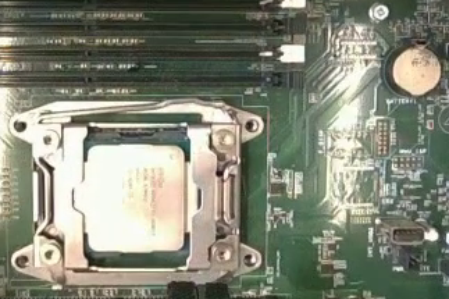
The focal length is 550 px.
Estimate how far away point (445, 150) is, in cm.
23.1
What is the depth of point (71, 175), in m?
0.220
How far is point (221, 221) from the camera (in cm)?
22.4
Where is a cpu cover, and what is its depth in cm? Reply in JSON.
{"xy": [220, 202], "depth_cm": 22.3}
